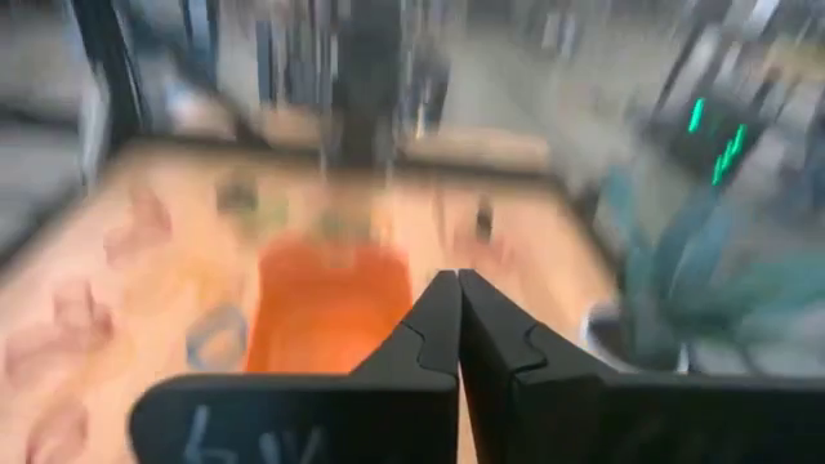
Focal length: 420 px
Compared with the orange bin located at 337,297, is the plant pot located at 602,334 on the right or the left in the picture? Right.
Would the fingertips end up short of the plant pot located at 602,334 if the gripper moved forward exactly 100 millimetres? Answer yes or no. Yes.
